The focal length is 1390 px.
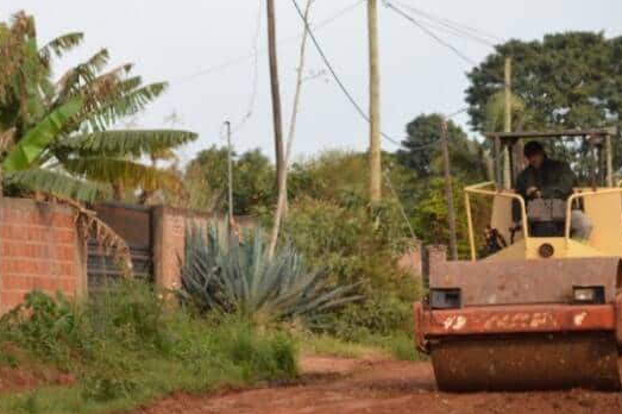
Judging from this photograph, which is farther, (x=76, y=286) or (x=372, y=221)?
(x=372, y=221)

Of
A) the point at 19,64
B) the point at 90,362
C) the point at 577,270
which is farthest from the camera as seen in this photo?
the point at 19,64

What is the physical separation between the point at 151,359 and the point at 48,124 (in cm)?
537

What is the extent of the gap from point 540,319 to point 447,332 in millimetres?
945

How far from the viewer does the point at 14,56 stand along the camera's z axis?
69.2ft

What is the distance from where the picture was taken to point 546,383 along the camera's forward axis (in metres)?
14.6

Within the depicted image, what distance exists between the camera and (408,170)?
212 ft

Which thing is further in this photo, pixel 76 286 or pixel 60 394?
pixel 76 286

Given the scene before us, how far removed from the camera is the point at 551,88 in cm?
5611

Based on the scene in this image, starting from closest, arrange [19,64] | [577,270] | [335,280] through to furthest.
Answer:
[577,270] → [19,64] → [335,280]

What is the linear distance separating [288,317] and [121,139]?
403 centimetres

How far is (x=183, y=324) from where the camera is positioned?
20.0 metres

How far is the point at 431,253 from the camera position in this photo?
15598 millimetres

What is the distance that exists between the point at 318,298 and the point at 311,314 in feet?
1.03

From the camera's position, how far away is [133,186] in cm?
2391

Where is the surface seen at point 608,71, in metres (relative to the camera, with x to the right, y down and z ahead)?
(12.38, -5.62, 58.57)

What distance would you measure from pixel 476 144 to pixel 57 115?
79.1 ft

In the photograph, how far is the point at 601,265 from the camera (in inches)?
566

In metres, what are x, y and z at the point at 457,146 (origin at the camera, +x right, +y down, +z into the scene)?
(4.85, -1.99, 46.43)

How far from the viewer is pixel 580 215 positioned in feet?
50.9

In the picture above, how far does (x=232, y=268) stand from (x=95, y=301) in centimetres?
341

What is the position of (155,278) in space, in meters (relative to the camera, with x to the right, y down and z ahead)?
(-2.54, 1.17, 22.61)
